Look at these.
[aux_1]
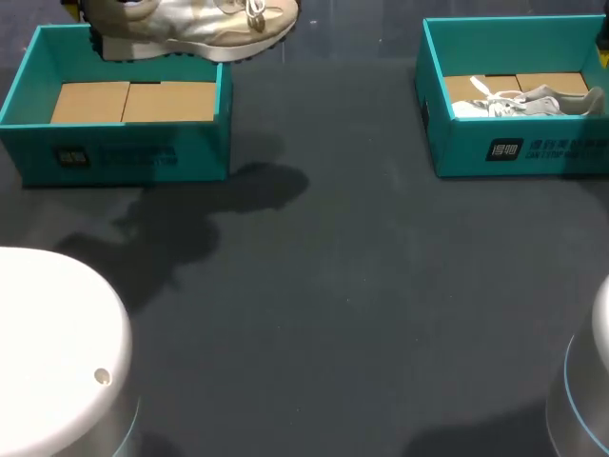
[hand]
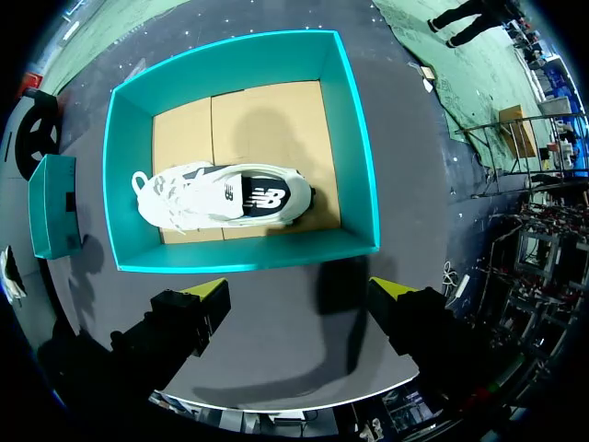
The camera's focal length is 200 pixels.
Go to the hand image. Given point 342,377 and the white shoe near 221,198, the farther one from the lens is point 342,377.
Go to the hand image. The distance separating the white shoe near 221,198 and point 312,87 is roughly 26.3 cm.
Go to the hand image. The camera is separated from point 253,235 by 33.5 cm.
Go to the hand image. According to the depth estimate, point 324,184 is 33.2 cm from the camera.
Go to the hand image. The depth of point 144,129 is 27.3 cm.
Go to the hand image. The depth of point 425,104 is 33.6 cm.
